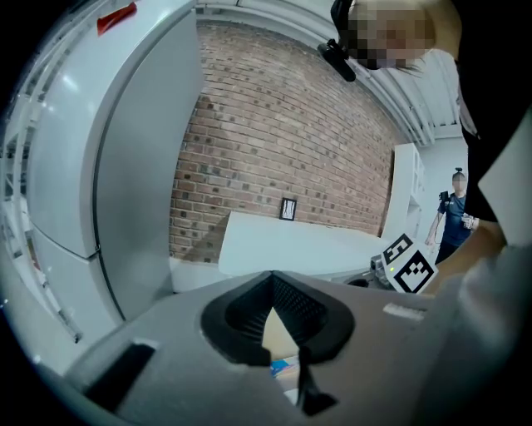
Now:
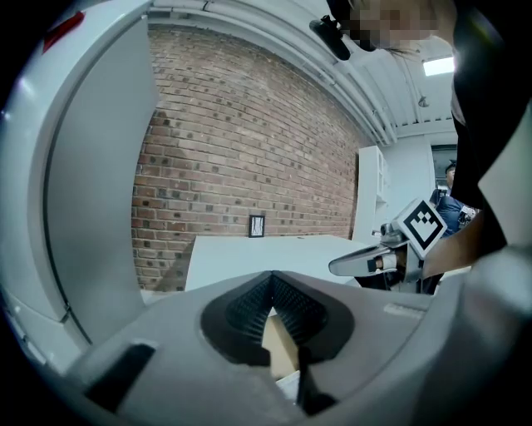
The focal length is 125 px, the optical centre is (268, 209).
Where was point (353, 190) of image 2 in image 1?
[387, 188]
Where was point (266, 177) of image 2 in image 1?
[301, 163]
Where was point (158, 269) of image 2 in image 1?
[190, 238]
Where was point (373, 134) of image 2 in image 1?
[410, 132]
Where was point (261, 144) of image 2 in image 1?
[298, 131]
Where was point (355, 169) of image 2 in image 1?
[390, 166]
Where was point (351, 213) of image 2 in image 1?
[382, 212]
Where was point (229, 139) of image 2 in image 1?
[268, 124]
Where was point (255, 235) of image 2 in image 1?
[286, 217]
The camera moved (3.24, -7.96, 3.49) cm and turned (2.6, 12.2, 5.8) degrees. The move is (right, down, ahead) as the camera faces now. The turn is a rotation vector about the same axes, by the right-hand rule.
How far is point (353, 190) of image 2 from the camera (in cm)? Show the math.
In image 1: (387, 188)
Lens distortion: too large to triangulate
Depth by eye ≈ 149.4 cm
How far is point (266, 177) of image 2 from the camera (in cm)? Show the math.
In image 1: (301, 163)
Lens distortion: small
Without the rotation = (301, 163) rotated by (-2.6, -12.2, -5.8) degrees = (269, 169)
Shift in y = 169 − 177 = -8 px, too small to triangulate
Depth by eye ≈ 86.4 cm
